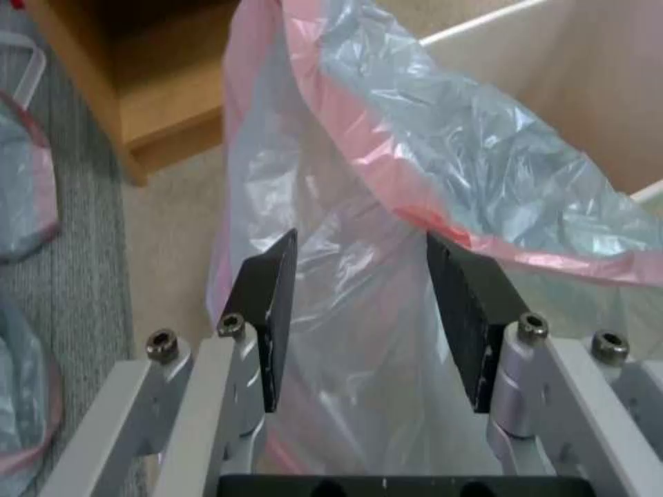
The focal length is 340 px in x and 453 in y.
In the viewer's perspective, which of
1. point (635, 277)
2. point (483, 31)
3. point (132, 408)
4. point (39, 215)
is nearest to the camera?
point (132, 408)

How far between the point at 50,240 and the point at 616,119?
707 millimetres

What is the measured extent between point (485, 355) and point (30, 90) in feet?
2.71

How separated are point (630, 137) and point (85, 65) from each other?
587mm

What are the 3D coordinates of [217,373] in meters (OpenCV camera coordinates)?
(-0.024, 0.020, 0.071)

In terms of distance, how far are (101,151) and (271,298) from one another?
0.62 m

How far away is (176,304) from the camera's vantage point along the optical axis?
46.9 cm

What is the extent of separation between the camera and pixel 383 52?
0.663ft

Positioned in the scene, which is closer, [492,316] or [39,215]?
[492,316]

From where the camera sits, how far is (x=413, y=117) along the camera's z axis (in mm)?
172

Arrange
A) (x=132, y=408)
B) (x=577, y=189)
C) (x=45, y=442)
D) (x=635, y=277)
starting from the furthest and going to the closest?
(x=45, y=442) > (x=577, y=189) > (x=635, y=277) > (x=132, y=408)

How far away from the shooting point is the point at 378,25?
21.1 cm

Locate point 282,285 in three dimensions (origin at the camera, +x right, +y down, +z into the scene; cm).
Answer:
(-1.6, 0.9, 10.9)

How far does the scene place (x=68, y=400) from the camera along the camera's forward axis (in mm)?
425

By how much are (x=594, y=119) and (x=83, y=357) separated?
24.53 inches

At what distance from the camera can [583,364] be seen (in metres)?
0.07

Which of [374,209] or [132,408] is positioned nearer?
[132,408]

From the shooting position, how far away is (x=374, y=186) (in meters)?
0.15

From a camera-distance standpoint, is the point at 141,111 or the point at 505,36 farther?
the point at 141,111

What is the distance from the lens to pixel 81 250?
19.76 inches

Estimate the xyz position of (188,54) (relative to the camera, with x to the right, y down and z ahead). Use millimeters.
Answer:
(-234, -239, 555)

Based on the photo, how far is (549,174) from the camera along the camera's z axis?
17.1cm

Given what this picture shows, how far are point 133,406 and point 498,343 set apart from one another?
0.09 meters
